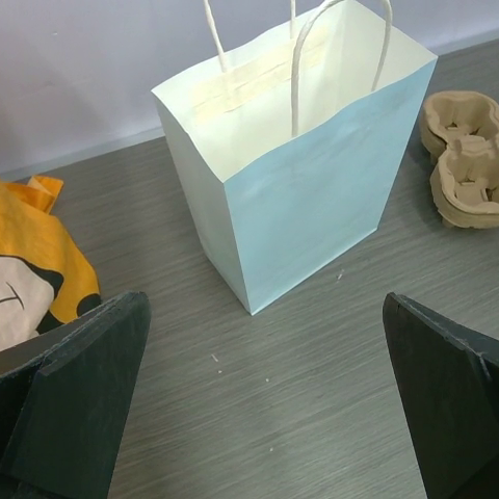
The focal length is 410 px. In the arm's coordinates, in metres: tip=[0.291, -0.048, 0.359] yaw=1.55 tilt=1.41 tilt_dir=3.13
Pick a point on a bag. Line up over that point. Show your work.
Bag: pixel (288, 179)
Going straight down, the gripper lands at: (279, 426)
Error right in the image ≈ 0.013 m
Error up in the image ≈ 0.152 m
Image right, in the arm's axes = (cos(yaw), sin(yaw)) = (cos(1.55), sin(1.55)) = (0.021, 1.000)
Image up, in the arm's axes = (-sin(yaw), cos(yaw)) = (-1.000, 0.021)
Move = error right * image right + error up * image up = 0.013 * (0.021, 1.000) + 0.152 * (-1.000, 0.021) = (-0.152, 0.016) m
Goal = tip + move = (0.291, -0.048) + (-0.152, 0.016) = (0.139, -0.032) m
Length of the move = sqrt((-0.152)^2 + 0.016^2) = 0.153 m
Lined up to begin with (within 0.02 m)? 0.153 >= 0.02, so no
